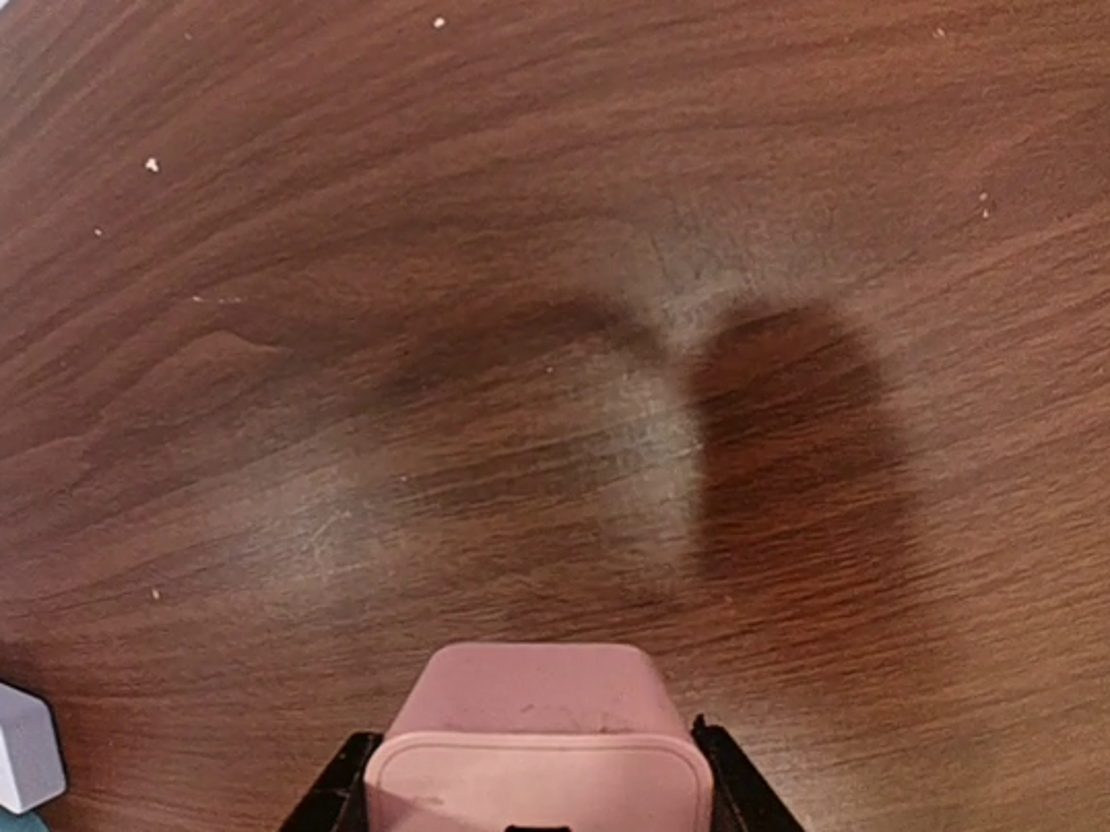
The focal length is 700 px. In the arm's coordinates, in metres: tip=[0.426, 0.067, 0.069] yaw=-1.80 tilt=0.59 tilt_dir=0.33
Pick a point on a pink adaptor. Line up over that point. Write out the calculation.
Pink adaptor: pixel (541, 769)
Going straight down, the gripper lands at: (533, 769)
Gap right in the image ≈ 0.008 m
Gap up in the image ≈ 0.009 m
Image right, in the arm's axes = (cos(yaw), sin(yaw)) = (cos(-1.80), sin(-1.80)) = (-0.227, -0.974)
Image up, in the arm's axes = (-sin(yaw), cos(yaw)) = (0.974, -0.227)
Move = gap right × image right + gap up × image up = 0.008 × (-0.227, -0.974) + 0.009 × (0.974, -0.227) = (0.007, -0.010) m
Target = tip + move = (0.426, 0.067) + (0.007, -0.010) = (0.433, 0.057) m
Length of the move = √(0.007² + (-0.010)²) = 0.012 m
Lined up to begin with (within 0.02 m)? 0.012 < 0.02, so yes
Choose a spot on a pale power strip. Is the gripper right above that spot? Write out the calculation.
Pale power strip: pixel (1, 733)
Going straight down, the gripper lands at: (533, 769)
Gap right in the image ≈ -0.216 m
Gap up in the image ≈ -0.060 m, ignoring height (the point only appears above the landing spot because of the viewpoint)
Image right, in the arm's axes = (cos(yaw), sin(yaw)) = (cos(-1.80), sin(-1.80)) = (-0.227, -0.974)
Image up, in the arm's axes = (-sin(yaw), cos(yaw)) = (0.974, -0.227)
Move = gap right × image right + gap up × image up = -0.216 × (-0.227, -0.974) + (-0.060) × (0.974, -0.227) = (-0.009, 0.224) m
Target = tip + move = (0.426, 0.067) + (-0.009, 0.224) = (0.417, 0.291) m
Length of the move = √((-0.009)² + 0.224²) = 0.224 m
Lined up (within 0.02 m)? 0.224 ≥ 0.02, so no
